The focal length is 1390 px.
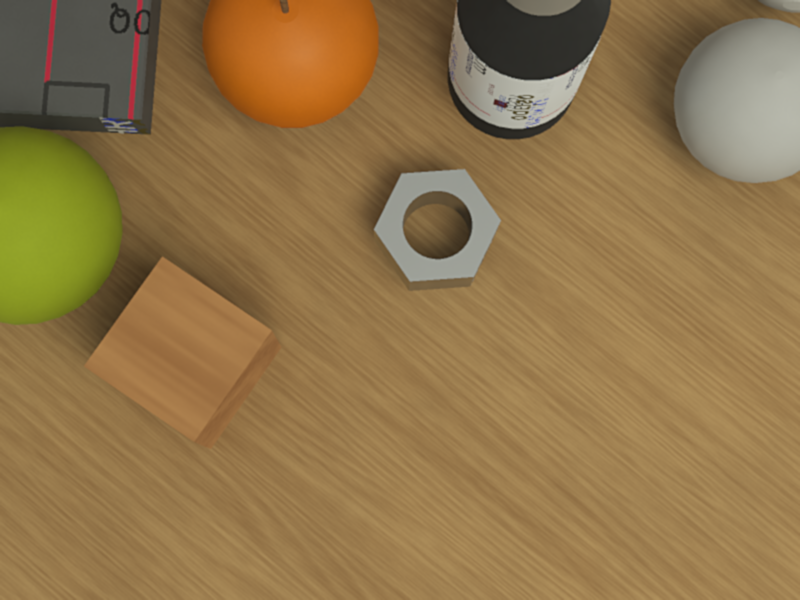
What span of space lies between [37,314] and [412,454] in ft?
0.45

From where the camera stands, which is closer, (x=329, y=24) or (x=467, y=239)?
(x=329, y=24)

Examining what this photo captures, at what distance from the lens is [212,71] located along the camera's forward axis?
477 millimetres

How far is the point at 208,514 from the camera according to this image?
19.18 inches

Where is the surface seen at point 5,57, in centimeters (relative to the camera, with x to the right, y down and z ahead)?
(-14.0, -8.6, 49.1)

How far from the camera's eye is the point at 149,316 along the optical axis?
0.45 m

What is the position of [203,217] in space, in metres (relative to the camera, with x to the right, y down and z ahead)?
(-0.071, -0.030, 0.504)

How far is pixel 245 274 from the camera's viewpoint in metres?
0.50

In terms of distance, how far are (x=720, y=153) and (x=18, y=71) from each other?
0.808ft

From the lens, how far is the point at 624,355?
49.8 cm

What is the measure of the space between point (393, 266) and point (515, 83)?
0.09 m

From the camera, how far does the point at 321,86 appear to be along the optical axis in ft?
1.53

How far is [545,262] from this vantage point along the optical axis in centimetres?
50.3

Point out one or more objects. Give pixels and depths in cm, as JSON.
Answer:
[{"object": "nut", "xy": [452, 196], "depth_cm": 48.9}, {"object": "cube", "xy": [184, 353], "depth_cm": 45.2}]

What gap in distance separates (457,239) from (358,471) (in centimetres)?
9.1

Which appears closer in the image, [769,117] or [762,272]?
[769,117]

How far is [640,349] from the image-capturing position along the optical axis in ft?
1.64
